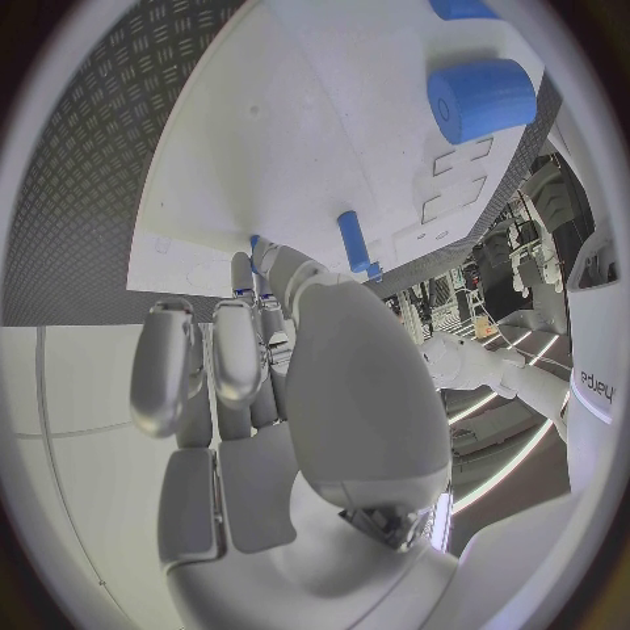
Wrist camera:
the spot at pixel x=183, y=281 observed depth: 0.172 m
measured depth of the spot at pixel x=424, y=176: 0.107 m
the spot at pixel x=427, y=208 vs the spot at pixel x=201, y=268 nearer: the spot at pixel x=427, y=208
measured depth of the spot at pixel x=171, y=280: 0.159 m
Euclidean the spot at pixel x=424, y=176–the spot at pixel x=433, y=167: 0.013 m
